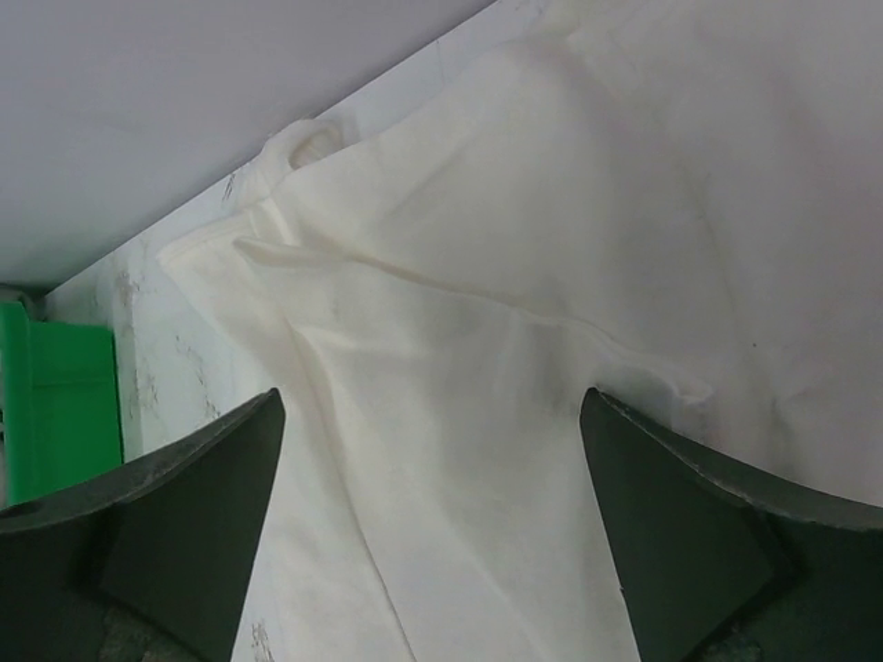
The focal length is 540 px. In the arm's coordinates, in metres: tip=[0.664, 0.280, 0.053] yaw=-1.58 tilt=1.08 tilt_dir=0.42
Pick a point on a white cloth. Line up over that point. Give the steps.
White cloth: at (629, 210)
Spot straight below the gripper: (492, 401)
Error right in the picture ~ 0.047 m
Error up in the picture ~ 0.054 m
Picture right, in the arm's axes = (cos(yaw), sin(yaw)) = (cos(-1.58), sin(-1.58)) = (-0.009, -1.000)
Picture up, in the arm's axes = (-sin(yaw), cos(yaw)) = (1.000, -0.009)
Move = error right * picture right + error up * picture up = 0.047 * (-0.009, -1.000) + 0.054 * (1.000, -0.009) = (0.054, -0.047) m
New position = tip + move = (0.664, 0.280) + (0.054, -0.047) = (0.718, 0.233) m
Distance to move = sqrt(0.054**2 + (-0.047)**2) = 0.072 m
Lined up already (within 0.02 m)? 0.072 >= 0.02, so no
